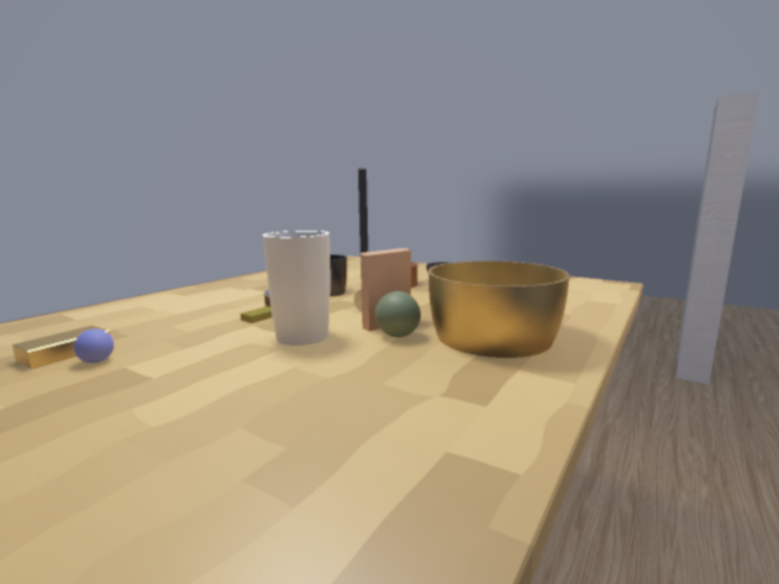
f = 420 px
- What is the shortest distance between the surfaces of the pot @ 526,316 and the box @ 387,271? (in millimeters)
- About 46 millimetres
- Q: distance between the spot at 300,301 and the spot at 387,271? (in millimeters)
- About 145 millimetres
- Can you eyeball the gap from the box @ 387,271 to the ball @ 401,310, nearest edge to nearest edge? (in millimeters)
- About 10 millimetres
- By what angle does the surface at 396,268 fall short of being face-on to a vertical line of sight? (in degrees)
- About 90°
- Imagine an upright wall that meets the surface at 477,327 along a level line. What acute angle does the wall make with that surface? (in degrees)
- About 9°
